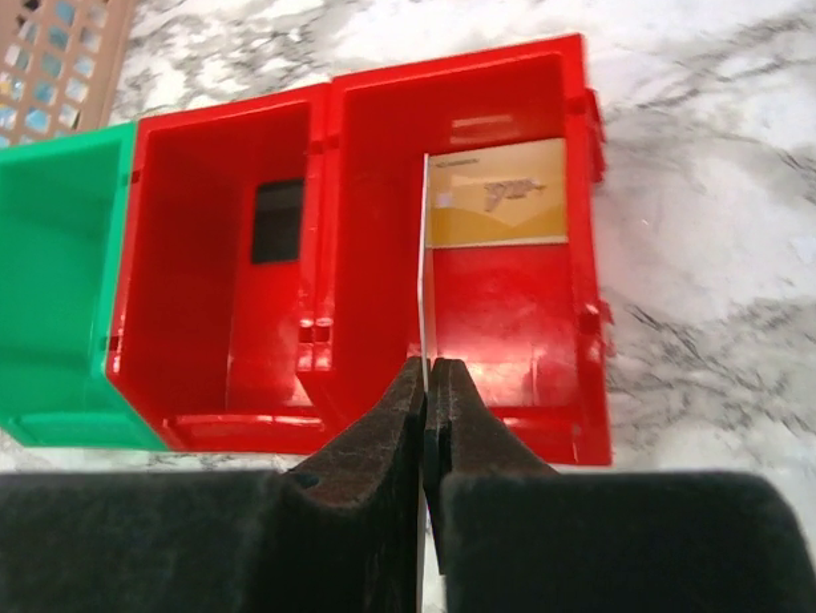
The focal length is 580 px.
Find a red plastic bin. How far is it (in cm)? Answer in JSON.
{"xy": [521, 314], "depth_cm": 30.0}
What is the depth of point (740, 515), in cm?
3.2
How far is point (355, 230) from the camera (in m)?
0.269
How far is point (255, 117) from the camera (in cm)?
29.1
